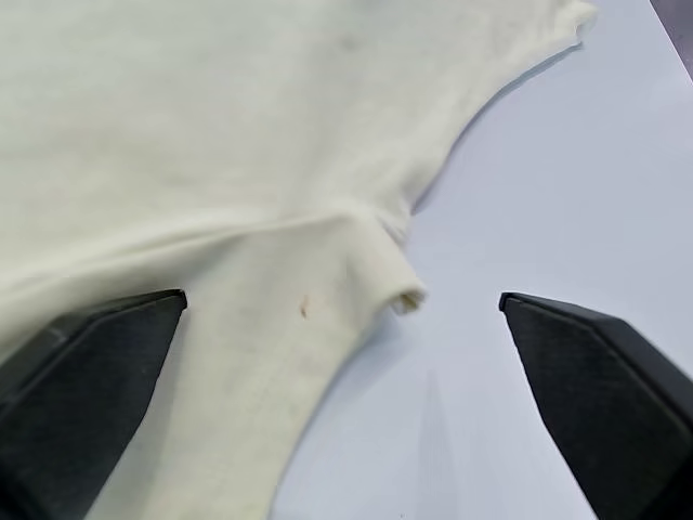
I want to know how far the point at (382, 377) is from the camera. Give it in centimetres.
12.6 cm

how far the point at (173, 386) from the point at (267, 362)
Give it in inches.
1.0 in

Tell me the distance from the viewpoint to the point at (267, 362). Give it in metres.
0.099 m

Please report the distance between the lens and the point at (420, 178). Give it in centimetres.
15.9 cm

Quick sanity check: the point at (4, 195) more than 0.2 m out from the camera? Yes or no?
no

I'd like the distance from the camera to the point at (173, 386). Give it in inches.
3.6 in

